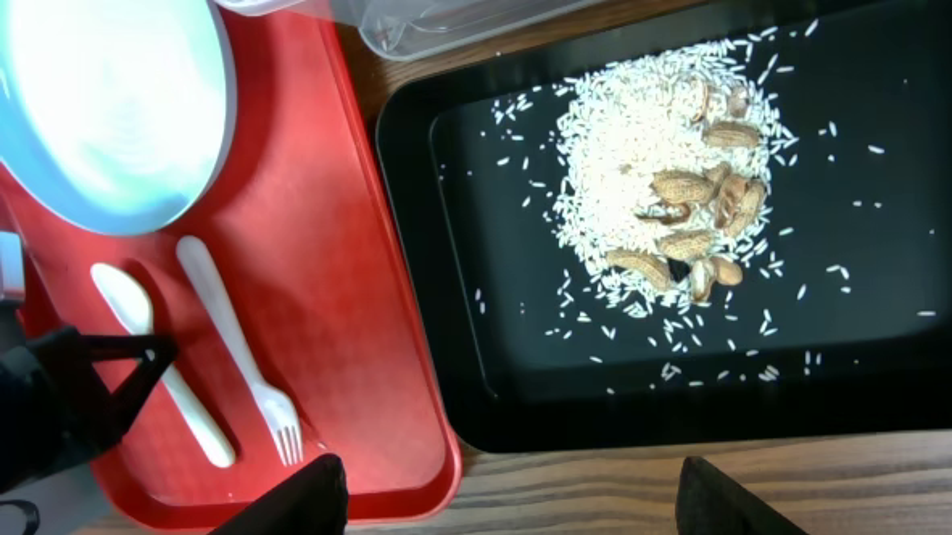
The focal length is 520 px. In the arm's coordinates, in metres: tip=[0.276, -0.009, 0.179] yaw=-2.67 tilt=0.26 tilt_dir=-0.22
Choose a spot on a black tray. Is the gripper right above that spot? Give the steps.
Black tray: at (899, 62)
Spot straight below the gripper: (585, 265)
Offset right in the image ≈ 0.128 m
Offset up in the image ≈ 0.094 m
Image right, in the arm's axes = (cos(yaw), sin(yaw)) = (cos(-2.67), sin(-2.67)) = (-0.891, -0.454)
Image up, in the arm's axes = (-sin(yaw), cos(yaw)) = (0.454, -0.891)
Move = offset right × image right + offset up × image up = 0.128 × (-0.891, -0.454) + 0.094 × (0.454, -0.891) = (-0.071, -0.142) m
Goal = tip + move = (0.276, -0.009) + (-0.071, -0.142) = (0.205, -0.151) m
Distance to move = √((-0.071)² + (-0.142)²) = 0.159 m
Lined up (within 0.02 m)? 0.159 ≥ 0.02, so no
